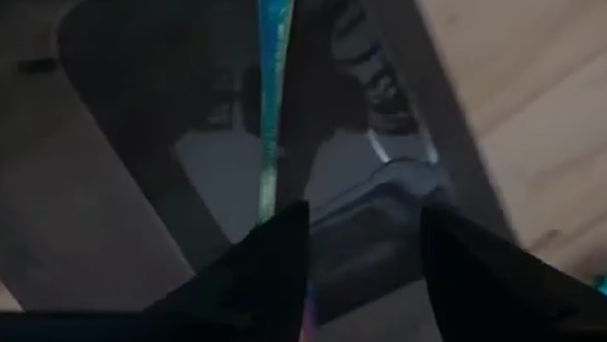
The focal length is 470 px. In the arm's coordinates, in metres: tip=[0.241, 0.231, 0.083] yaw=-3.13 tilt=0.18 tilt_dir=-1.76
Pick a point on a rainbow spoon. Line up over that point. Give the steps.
Rainbow spoon: pixel (274, 42)
Going straight down, the gripper lands at: (346, 153)
Offset right in the image ≈ -0.029 m
Offset up in the image ≈ 0.046 m
Image right, in the arm's axes = (cos(yaw), sin(yaw)) = (cos(-3.13), sin(-3.13)) = (-1.000, -0.012)
Image up, in the arm's axes = (-sin(yaw), cos(yaw)) = (0.012, -1.000)
Move = offset right × image right + offset up × image up = -0.029 × (-1.000, -0.012) + 0.046 × (0.012, -1.000) = (0.030, -0.046) m
Target = tip + move = (0.241, 0.231) + (0.030, -0.046) = (0.271, 0.185) m
Distance to move = √(0.030² + (-0.046)²) = 0.055 m
Lined up before moving (within 0.02 m)? 0.055 ≥ 0.02, so no
